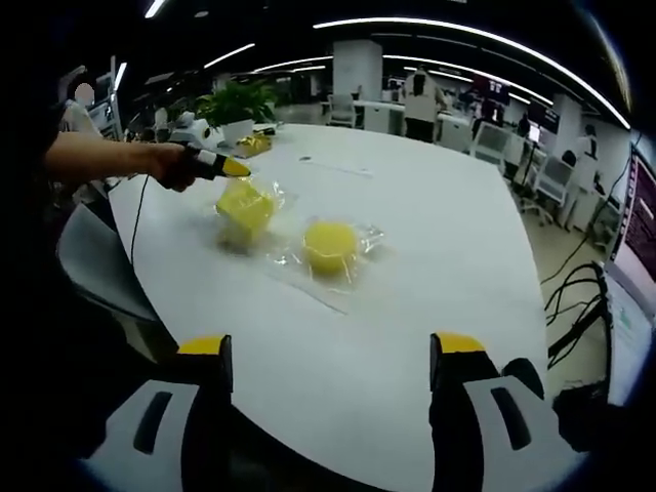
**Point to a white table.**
(431, 267)

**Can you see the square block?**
yep

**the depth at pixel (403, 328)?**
around 23.8cm

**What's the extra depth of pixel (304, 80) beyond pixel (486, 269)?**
around 424.4cm

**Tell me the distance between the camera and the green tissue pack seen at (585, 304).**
There isn't a green tissue pack in this view.

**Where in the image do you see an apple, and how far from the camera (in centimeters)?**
I can't spot any apple.

